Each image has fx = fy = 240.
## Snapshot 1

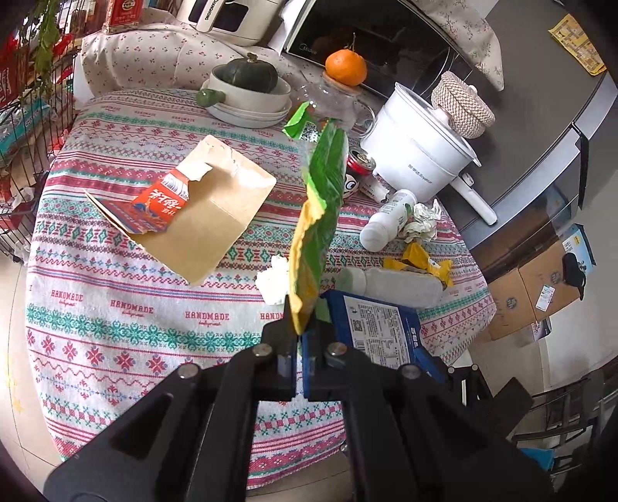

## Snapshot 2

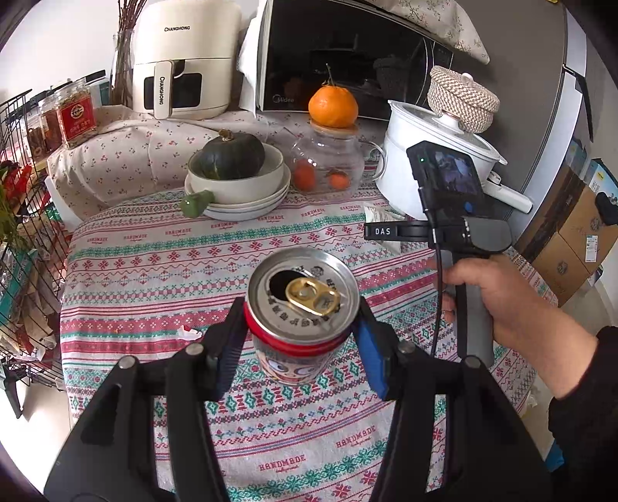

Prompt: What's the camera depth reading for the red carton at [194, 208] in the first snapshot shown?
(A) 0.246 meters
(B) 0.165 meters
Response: (A)

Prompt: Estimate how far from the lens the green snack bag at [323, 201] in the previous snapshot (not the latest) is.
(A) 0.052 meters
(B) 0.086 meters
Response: (B)

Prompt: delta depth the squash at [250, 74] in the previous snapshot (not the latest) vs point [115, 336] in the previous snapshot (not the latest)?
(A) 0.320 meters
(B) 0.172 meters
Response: (B)

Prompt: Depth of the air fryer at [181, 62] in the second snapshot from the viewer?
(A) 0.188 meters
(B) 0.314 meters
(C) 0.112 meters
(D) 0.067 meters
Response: (B)

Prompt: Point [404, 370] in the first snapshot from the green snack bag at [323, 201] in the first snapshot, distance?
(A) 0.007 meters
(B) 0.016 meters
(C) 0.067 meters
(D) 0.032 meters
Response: (C)

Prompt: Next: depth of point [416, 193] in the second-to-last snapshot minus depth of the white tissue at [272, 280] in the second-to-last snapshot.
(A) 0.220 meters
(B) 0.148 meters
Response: (A)

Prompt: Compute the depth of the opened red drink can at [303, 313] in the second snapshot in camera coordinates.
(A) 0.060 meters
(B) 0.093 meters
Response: (B)

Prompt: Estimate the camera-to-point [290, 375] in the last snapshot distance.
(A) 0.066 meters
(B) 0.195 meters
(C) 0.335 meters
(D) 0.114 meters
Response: (D)

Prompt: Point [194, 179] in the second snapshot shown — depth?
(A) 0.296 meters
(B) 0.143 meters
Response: (A)

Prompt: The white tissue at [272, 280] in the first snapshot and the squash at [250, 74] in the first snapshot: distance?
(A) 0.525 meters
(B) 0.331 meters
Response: (B)

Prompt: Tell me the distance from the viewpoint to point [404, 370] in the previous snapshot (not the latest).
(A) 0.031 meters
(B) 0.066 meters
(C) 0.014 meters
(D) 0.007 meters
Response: (B)

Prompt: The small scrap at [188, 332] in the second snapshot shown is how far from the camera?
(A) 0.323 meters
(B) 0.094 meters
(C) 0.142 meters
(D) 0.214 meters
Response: (D)

